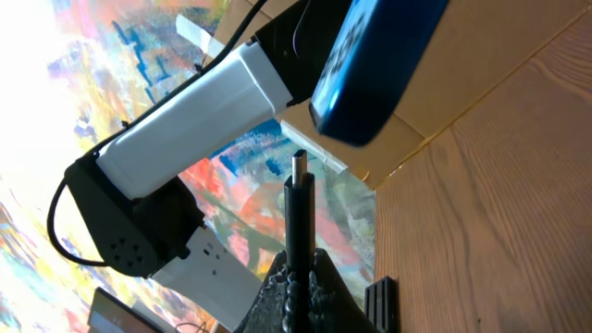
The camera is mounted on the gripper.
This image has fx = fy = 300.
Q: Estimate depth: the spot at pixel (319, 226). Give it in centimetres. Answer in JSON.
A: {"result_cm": 103.5}
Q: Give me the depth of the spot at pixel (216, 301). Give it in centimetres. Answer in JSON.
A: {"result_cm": 31.9}
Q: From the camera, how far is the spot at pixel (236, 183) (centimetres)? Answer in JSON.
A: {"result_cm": 103.3}
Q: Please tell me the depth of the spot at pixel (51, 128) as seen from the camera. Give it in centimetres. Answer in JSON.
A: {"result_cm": 109.7}
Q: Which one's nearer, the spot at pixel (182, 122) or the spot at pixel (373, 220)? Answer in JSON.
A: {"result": "spot at pixel (182, 122)"}
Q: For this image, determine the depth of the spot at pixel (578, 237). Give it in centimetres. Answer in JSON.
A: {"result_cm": 33.4}
